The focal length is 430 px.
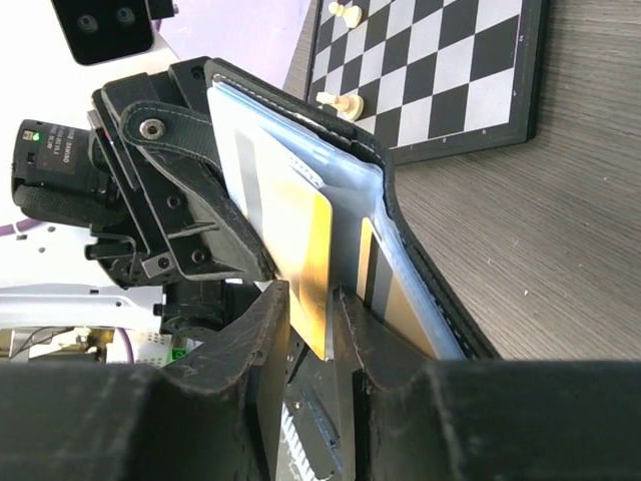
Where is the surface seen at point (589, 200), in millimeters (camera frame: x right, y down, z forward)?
(150, -22, 241)

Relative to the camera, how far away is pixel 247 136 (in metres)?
0.14

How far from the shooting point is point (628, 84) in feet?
0.76

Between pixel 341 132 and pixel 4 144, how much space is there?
2.239 ft

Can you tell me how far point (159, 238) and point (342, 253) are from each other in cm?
13.6

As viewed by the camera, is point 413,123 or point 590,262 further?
point 413,123

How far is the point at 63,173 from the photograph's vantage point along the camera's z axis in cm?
26.2

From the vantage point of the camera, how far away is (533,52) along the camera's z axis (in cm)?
26.2

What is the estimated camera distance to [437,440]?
0.118ft

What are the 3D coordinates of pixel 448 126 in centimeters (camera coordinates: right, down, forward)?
(9.3, -8.3, 31.5)

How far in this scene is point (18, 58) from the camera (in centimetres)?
56.9

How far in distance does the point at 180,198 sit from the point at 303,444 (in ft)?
1.09

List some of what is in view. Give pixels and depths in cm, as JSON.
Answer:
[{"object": "grey card", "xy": [237, 170], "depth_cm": 15.2}, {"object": "gold-orange card", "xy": [307, 251], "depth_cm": 13.6}]

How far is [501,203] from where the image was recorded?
0.29 m

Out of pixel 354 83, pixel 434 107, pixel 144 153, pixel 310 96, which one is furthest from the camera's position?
pixel 310 96

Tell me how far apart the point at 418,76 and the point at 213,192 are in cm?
24.1

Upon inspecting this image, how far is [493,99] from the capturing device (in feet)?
0.93

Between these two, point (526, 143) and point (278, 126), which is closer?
point (278, 126)
